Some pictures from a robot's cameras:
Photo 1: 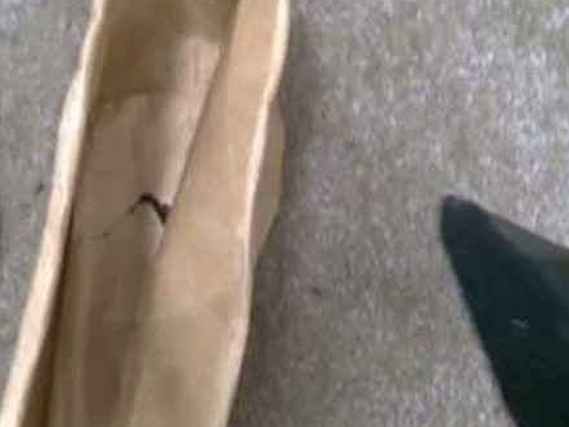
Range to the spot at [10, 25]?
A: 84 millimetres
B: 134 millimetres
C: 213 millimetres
C
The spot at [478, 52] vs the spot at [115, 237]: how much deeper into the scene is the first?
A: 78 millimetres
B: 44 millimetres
B
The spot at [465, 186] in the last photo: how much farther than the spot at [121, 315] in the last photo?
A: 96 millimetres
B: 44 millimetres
B
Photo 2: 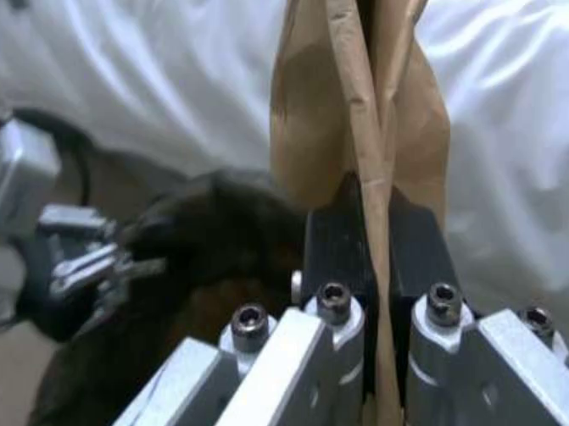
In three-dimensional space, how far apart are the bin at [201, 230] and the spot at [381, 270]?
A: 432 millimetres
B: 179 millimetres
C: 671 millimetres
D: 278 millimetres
D
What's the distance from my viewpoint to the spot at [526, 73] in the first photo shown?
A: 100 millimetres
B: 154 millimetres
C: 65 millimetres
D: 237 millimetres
D
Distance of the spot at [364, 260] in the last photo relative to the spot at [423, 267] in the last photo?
15 millimetres
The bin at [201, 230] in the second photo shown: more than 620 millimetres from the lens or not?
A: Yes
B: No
B
